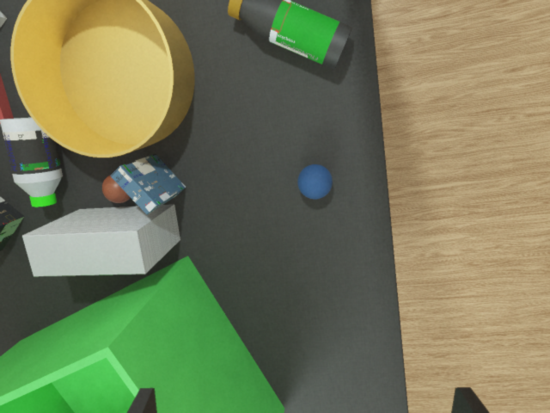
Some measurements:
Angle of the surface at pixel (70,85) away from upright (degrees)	90
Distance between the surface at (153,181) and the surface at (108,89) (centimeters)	14.3
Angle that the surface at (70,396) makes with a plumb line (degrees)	90
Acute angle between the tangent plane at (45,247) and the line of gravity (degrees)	90
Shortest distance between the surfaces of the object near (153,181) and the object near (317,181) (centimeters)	15.4
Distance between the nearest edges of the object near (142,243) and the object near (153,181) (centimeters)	1.4
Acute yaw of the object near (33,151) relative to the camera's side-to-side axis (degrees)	88
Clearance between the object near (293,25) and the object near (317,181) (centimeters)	11.1
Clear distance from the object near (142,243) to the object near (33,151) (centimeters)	2.3
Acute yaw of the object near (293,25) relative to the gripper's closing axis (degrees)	22
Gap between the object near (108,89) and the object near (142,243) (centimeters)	8.0
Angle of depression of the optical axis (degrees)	72
